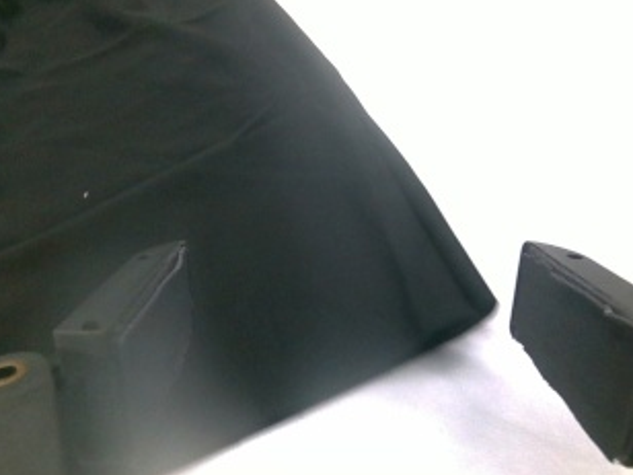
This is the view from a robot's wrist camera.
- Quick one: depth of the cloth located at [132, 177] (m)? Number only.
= 0.189
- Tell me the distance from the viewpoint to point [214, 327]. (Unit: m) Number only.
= 0.144
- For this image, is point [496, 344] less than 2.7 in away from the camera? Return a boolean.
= False
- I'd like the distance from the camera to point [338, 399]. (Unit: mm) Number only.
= 127
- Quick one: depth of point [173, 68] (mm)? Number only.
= 222
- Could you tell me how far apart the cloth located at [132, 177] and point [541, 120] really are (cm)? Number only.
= 17.1
